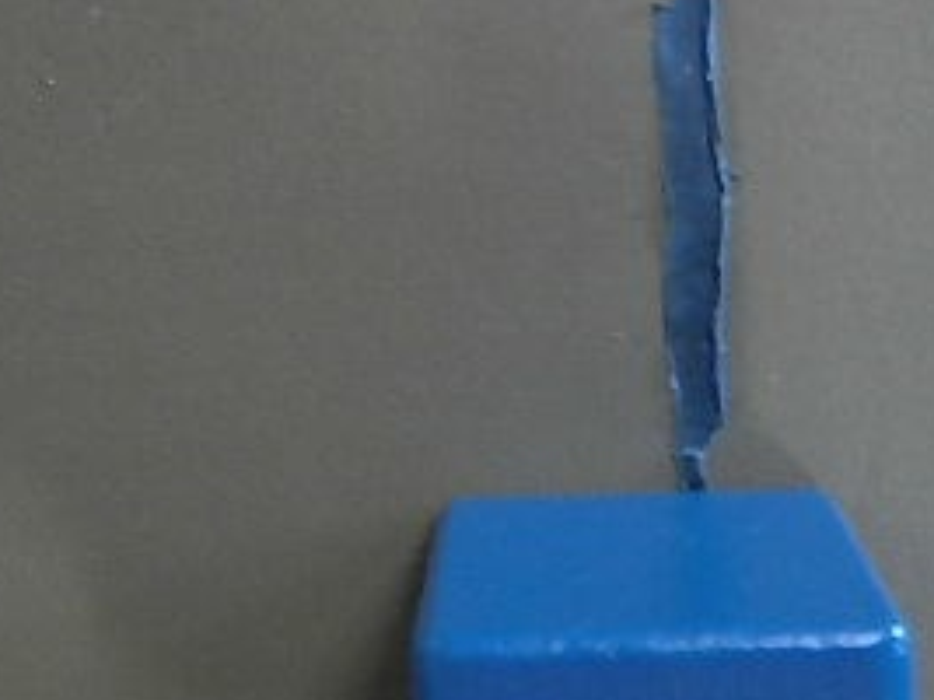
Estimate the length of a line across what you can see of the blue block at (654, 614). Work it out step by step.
Real span: about 4.8 cm
Endpoints: (419, 618), (895, 611)
Span in pixels = sqrt((895 - 419)^2 + (618 - 611)^2) = 476 px
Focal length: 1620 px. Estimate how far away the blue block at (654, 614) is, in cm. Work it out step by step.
Distance = focal length * real span / span in pixels = 1620 * 4.8 / 476 = 16.3 cm
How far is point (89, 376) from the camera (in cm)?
20.7
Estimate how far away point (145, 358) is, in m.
0.207
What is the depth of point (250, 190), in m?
0.206
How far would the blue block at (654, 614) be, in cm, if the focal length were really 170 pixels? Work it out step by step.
Distance = focal length * real span / span in pixels = 170 * 4.8 / 476 = 1.7 cm
